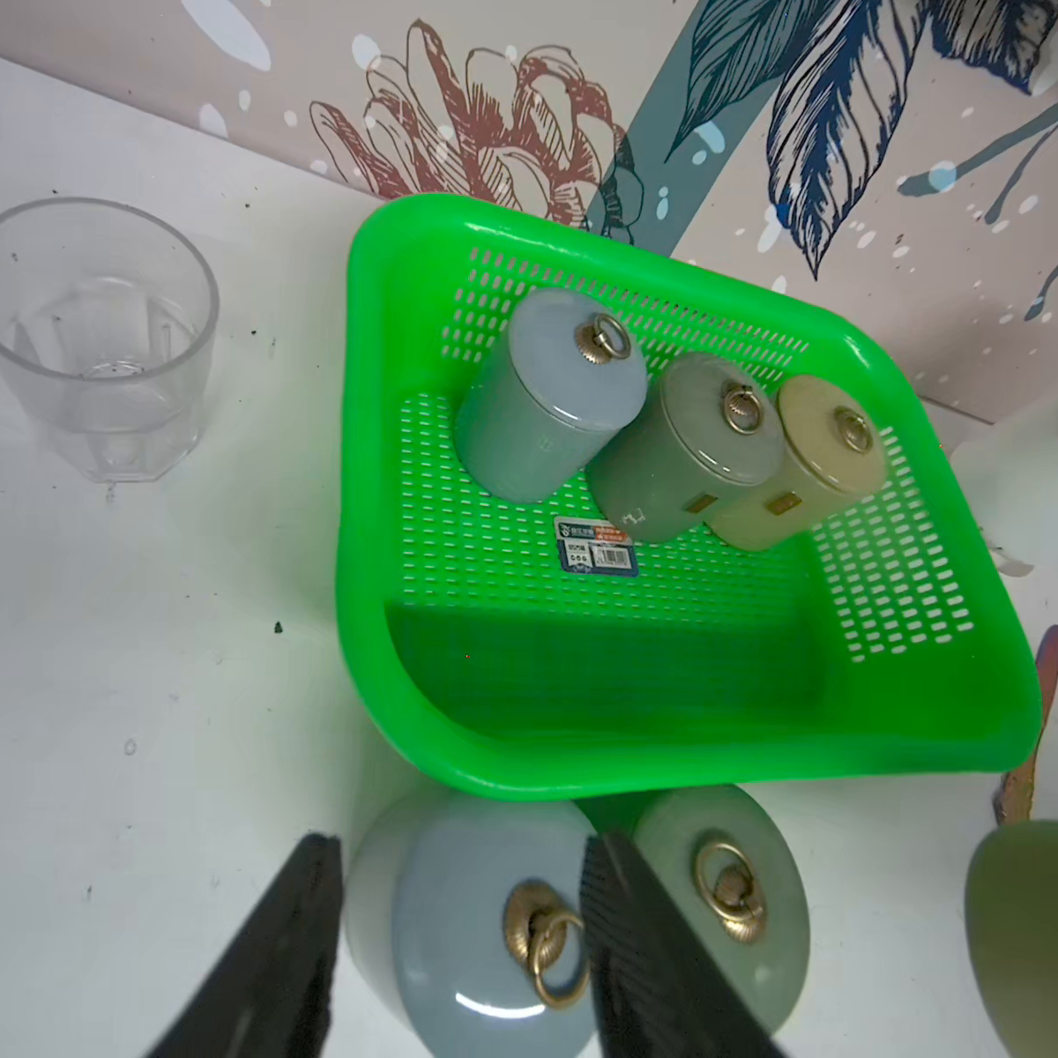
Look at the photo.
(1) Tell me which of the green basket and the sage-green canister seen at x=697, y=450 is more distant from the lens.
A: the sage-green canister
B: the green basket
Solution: B
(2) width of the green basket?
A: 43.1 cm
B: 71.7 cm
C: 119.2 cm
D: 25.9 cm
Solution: D
